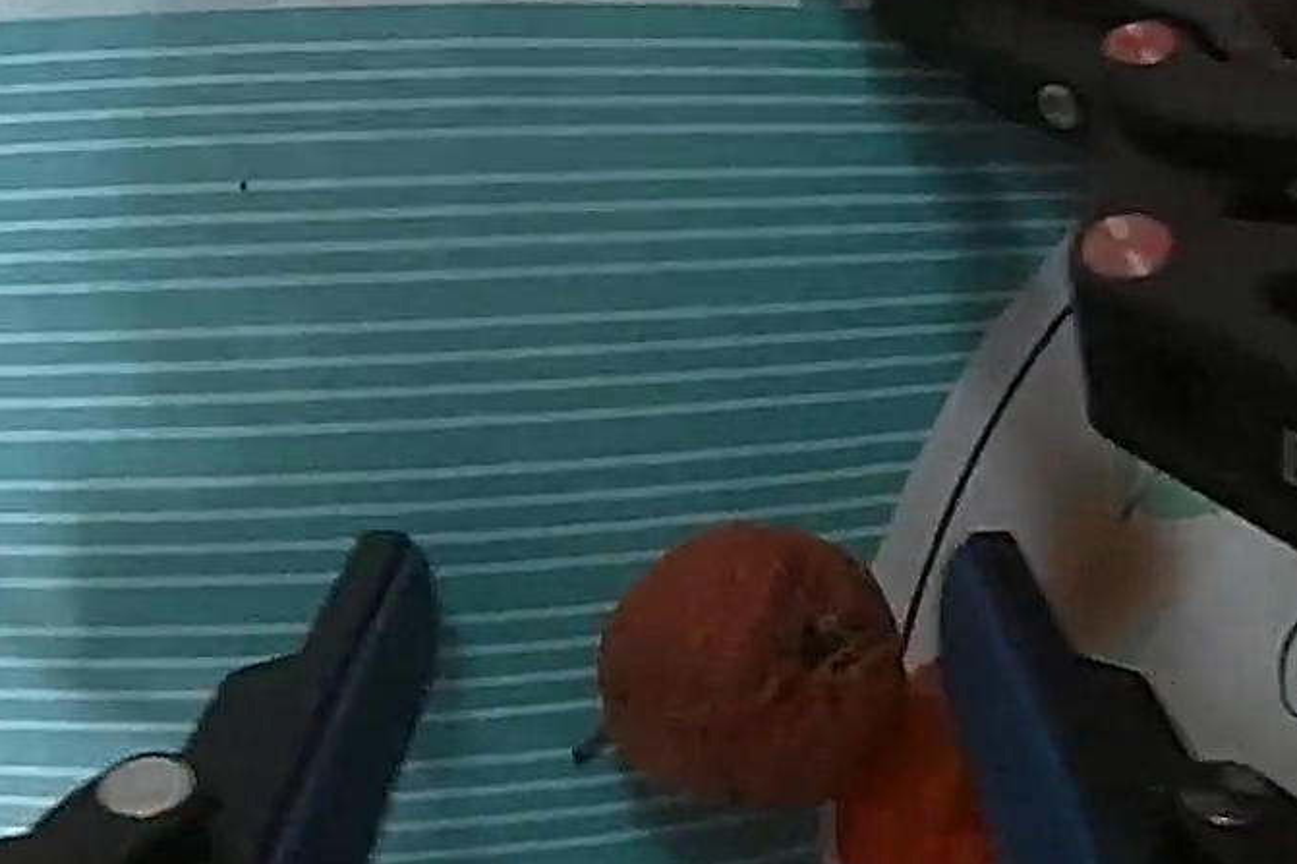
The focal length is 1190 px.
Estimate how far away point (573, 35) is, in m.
0.140
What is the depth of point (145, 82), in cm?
12.7
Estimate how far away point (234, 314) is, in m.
0.126
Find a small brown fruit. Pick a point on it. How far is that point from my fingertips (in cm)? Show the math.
Where the fingertips would meet: at (667, 572), depth ≈ 13.1 cm
Small brown fruit: at (756, 648), depth ≈ 10.5 cm
Forward = object depth − fingertip depth = 10.5 − 13.1 = -2.6 cm
Right of the fingertips ≈ 0.8 cm
Down from the fingertips ≈ 0.1 cm
Distance = √(forward² + right² + down²) = √((-2.6)² + 0.8² + 0.1²) = 2.7 cm
